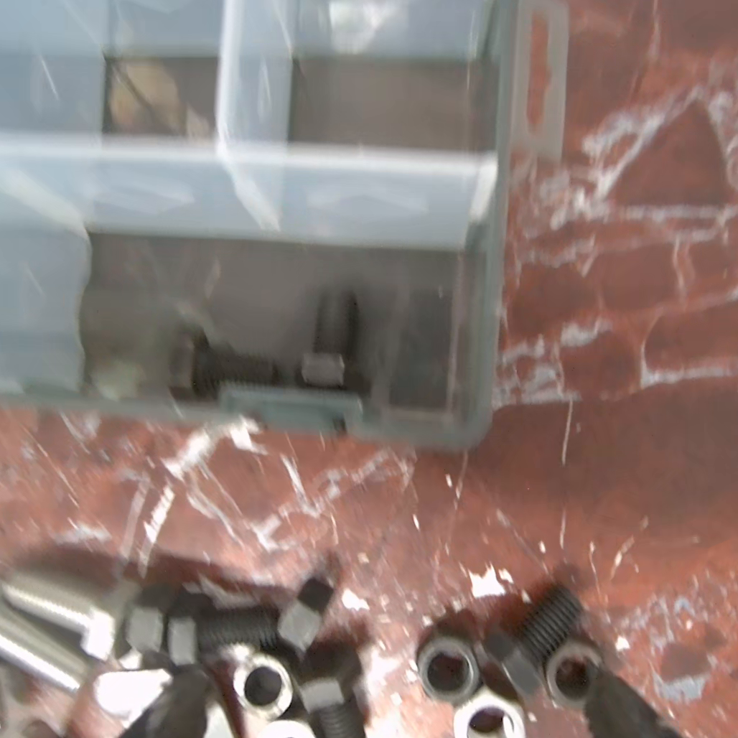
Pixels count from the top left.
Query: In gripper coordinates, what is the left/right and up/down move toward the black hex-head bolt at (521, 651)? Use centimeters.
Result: right: 4.4 centimeters / down: 4.7 centimeters
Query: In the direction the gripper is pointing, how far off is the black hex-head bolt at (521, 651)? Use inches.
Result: approx. 1.9 inches
